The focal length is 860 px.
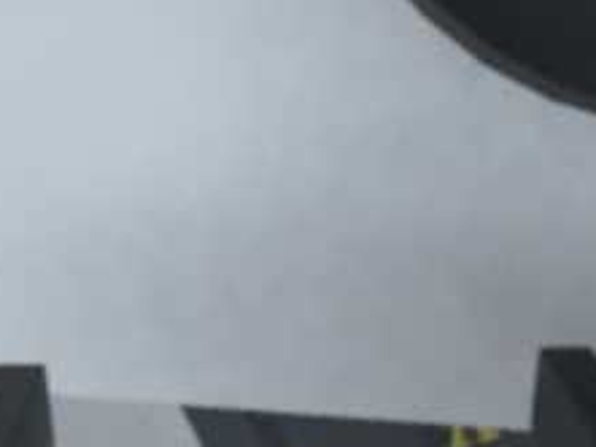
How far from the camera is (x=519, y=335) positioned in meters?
0.234

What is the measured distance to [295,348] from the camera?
0.231 m

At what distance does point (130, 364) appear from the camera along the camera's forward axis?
230 mm

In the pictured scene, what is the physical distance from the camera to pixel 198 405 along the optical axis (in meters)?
0.237

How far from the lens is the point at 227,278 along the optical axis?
0.221 metres
